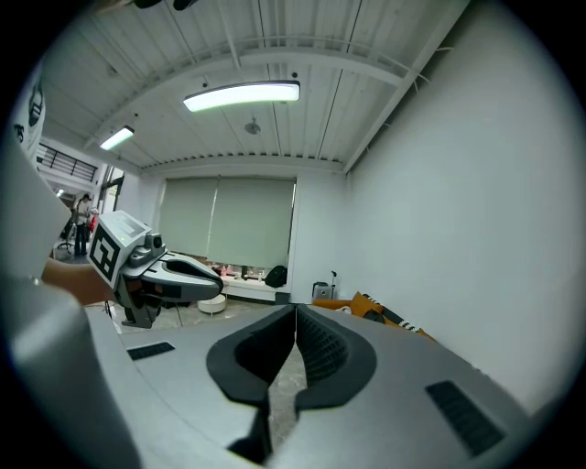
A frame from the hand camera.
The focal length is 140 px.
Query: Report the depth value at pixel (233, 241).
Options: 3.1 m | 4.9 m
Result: 3.1 m
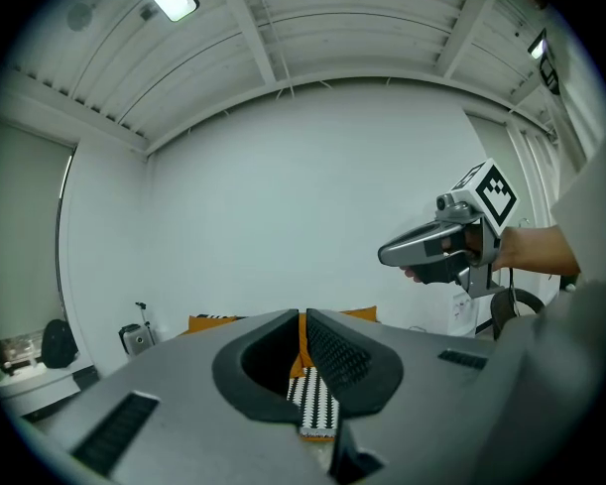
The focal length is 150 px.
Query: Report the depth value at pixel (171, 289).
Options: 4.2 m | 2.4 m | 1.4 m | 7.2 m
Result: 1.4 m
